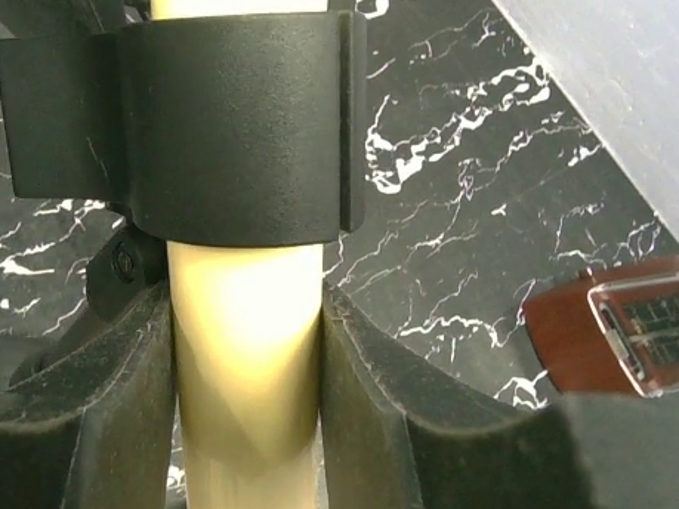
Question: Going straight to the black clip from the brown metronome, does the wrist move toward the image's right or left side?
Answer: left

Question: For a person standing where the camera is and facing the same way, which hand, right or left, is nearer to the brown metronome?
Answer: right

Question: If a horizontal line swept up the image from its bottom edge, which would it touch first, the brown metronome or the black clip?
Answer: the brown metronome

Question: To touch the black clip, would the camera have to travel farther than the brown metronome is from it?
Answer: no

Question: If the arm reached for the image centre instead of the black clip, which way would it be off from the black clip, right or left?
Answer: right

